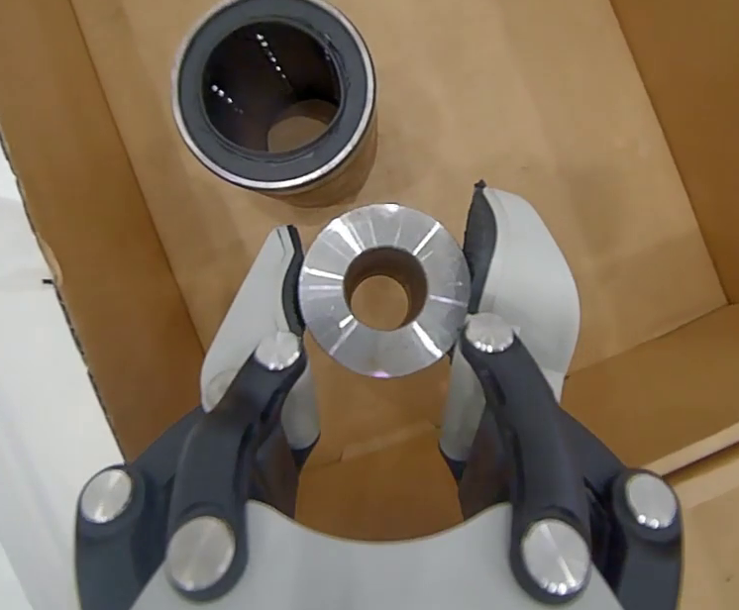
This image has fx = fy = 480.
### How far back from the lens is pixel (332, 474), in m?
0.189m or so.

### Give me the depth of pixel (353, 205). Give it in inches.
7.1in.

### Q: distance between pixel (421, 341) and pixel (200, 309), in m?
They're about 0.108m apart.

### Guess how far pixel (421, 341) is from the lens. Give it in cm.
I'd say 11.1cm.

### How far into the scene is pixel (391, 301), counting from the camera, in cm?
Close to 18.0cm.

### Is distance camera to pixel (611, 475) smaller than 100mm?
yes

